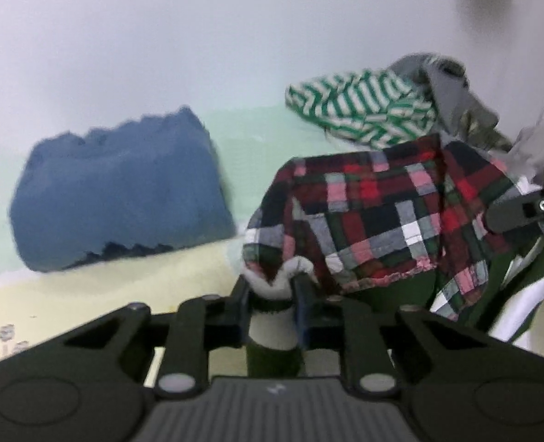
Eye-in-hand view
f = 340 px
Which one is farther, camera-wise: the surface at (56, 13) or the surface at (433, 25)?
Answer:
the surface at (433, 25)
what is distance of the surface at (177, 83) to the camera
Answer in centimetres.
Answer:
40.7 cm
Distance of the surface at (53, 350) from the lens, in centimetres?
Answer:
6.4 cm
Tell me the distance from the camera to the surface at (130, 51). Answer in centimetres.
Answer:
35.5 cm
